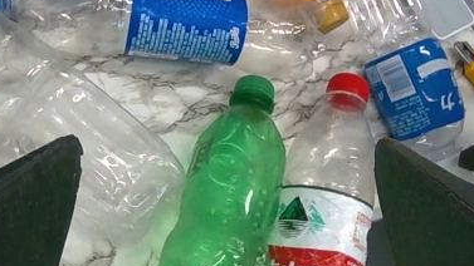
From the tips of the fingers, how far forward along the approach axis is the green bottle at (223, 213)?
~4.0 cm

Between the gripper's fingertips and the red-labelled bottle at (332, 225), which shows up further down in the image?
The red-labelled bottle at (332, 225)

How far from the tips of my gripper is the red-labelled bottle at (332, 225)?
~16.5 cm

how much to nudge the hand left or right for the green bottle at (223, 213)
Left 0.8 cm

